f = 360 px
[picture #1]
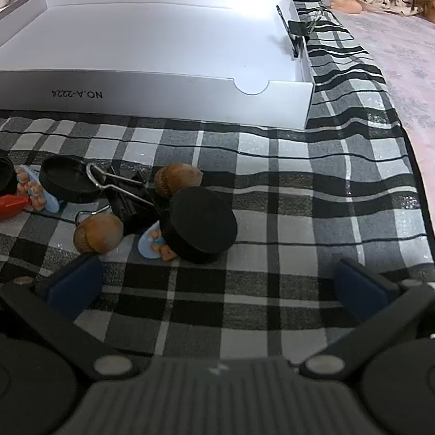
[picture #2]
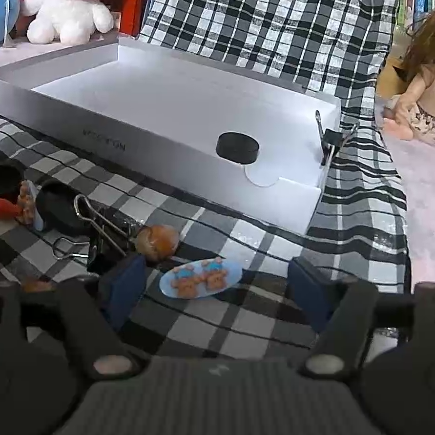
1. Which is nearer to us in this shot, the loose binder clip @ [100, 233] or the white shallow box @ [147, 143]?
the loose binder clip
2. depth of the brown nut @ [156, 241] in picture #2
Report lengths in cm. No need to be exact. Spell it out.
seventeen centimetres
